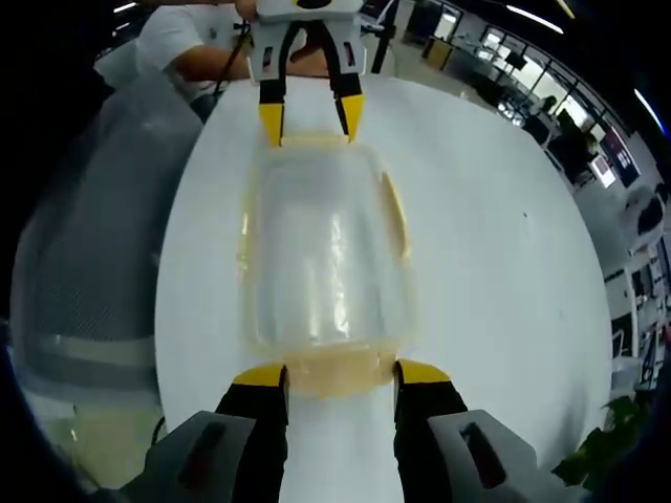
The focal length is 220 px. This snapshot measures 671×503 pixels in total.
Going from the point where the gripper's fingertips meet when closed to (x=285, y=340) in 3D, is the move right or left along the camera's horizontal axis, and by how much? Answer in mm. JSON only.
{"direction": "left", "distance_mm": 59}

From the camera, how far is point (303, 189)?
0.254 meters

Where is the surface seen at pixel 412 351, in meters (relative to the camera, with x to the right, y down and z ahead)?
(0.074, 0.093, 0.202)

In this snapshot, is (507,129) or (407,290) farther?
(507,129)

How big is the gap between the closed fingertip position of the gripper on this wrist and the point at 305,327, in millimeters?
67

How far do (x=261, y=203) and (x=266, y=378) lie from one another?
201mm

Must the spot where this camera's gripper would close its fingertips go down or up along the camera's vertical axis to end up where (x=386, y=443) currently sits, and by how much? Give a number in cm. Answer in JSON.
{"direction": "down", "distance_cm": 12.8}

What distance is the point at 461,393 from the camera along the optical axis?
18.8 cm

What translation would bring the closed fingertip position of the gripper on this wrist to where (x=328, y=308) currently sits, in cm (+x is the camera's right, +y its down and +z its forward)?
(-2.1, -0.9, 7.5)

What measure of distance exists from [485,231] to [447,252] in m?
0.098

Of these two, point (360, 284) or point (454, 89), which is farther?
point (454, 89)

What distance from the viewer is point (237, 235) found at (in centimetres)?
22.3

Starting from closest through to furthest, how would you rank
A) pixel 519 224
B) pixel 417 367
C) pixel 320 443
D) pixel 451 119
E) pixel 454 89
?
pixel 417 367, pixel 320 443, pixel 519 224, pixel 451 119, pixel 454 89

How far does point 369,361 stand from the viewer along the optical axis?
0.121 metres

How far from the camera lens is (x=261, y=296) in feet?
0.668

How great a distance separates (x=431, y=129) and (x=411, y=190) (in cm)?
21.2

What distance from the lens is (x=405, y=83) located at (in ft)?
1.578

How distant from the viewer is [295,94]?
1.169 feet

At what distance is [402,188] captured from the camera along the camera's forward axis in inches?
11.17

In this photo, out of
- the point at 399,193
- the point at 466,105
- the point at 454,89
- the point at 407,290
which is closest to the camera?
the point at 407,290

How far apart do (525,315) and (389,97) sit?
0.515 m

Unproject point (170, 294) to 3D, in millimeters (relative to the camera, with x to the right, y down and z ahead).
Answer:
(-180, 38, 186)

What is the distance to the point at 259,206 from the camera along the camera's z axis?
239 mm

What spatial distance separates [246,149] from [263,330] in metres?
0.249

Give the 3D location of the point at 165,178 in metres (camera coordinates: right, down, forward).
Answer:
(-0.248, -0.115, 0.230)

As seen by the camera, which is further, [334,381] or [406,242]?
[406,242]

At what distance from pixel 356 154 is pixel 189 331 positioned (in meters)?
0.306
